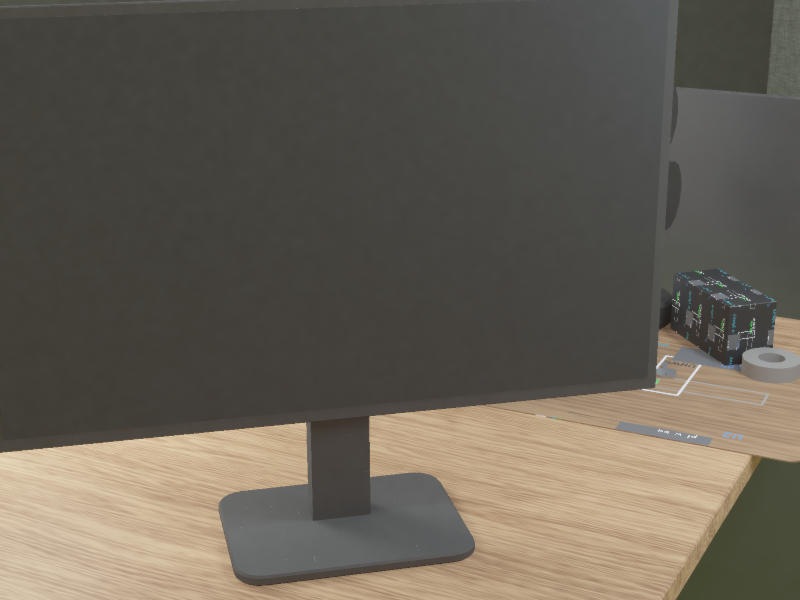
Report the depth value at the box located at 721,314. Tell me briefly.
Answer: Approximately 169cm.
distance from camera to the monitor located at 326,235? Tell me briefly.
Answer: The depth is 121cm.
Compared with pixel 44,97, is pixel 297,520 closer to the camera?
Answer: no
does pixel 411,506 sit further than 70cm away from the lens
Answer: yes
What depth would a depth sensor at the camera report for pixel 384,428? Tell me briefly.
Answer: That's 153cm.
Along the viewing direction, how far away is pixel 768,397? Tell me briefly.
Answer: It's 160cm away.
